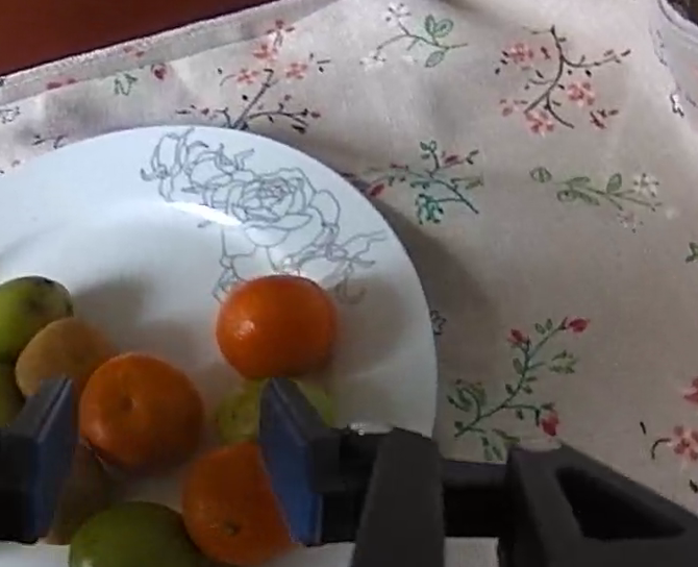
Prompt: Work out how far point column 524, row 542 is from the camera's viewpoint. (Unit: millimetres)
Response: Depth: 82 millimetres.

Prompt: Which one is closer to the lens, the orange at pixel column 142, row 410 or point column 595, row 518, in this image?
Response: Point column 595, row 518 sits closer.

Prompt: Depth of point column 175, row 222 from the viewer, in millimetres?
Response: Approximately 260 millimetres.

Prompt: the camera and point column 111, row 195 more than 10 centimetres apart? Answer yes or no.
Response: Yes

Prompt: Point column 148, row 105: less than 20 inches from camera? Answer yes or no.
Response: Yes

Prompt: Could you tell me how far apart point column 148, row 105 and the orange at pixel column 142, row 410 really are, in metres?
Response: Straight line: 0.156 metres.

